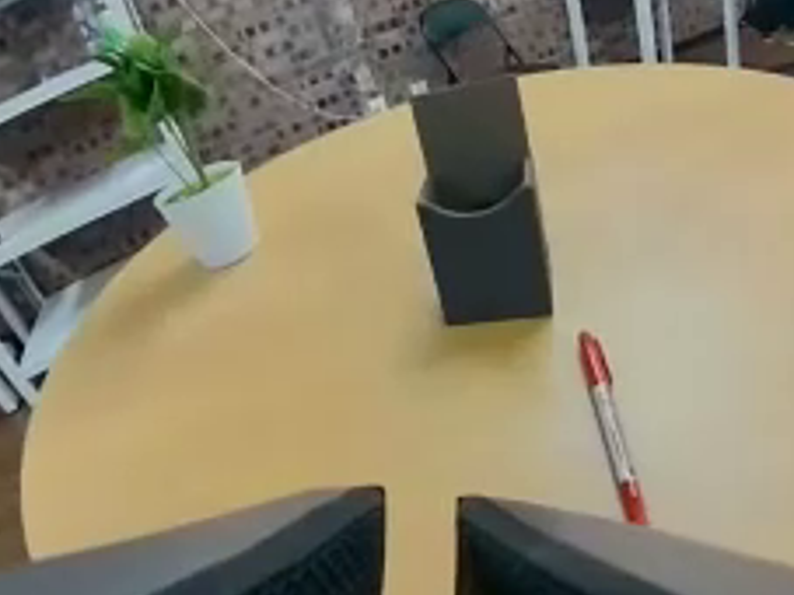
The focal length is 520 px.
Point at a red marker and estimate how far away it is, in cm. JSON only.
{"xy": [592, 355], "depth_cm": 32.0}
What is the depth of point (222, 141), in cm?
226.2
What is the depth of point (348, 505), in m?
0.10
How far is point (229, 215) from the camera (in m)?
0.56
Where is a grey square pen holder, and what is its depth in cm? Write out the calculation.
Position in the image: (491, 260)
Endpoints: (432, 255), (542, 237)
Span in pixels = √((542 − 432)² + (255 − 237)²) = 111 px
True span ≈ 7.7 cm
Depth = focal length × true span ÷ span in pixels = 520 × 7.7 ÷ 111 = 36.1 cm
